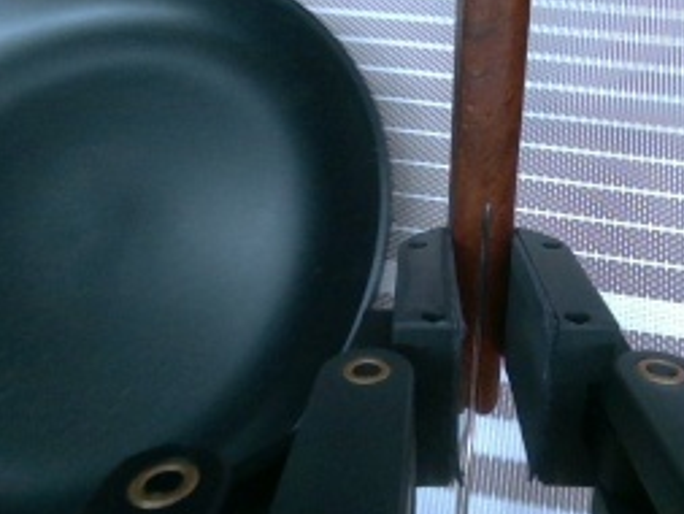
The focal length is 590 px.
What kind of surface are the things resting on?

They are on a woven surface with pale and darker stripes.

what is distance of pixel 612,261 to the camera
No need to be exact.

18 cm

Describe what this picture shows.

A dark gripper has its fingers on either side of a brown wooden handle, next to a dark round dish or pan on a striped woven surface.

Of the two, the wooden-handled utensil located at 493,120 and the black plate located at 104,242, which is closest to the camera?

the wooden-handled utensil

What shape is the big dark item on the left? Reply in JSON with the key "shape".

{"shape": "round"}

